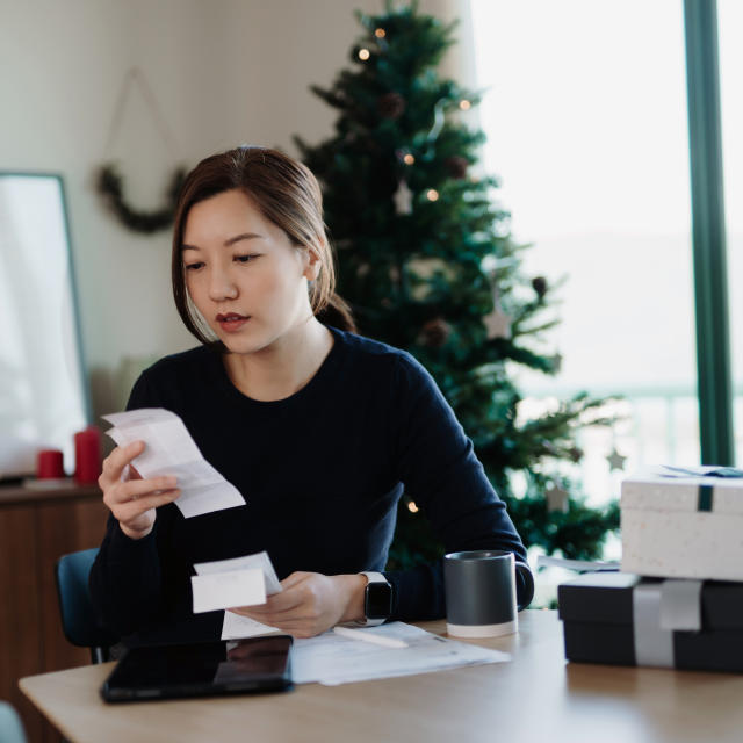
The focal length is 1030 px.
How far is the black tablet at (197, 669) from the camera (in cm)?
111.8
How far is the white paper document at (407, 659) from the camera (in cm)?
118.5
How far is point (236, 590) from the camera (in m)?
1.147
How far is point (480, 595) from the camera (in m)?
1.284
